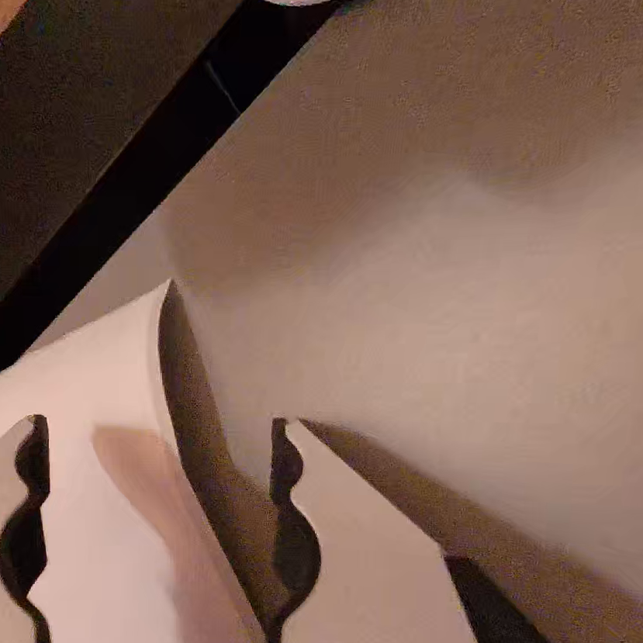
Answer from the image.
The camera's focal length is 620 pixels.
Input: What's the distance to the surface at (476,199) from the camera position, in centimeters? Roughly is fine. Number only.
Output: 15
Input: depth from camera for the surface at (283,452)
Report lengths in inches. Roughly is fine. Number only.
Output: 5
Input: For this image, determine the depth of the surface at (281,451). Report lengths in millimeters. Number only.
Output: 128
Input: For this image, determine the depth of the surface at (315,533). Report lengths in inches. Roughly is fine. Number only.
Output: 4
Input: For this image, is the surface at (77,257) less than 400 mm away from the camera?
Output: Yes.
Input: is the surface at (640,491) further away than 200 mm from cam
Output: No.
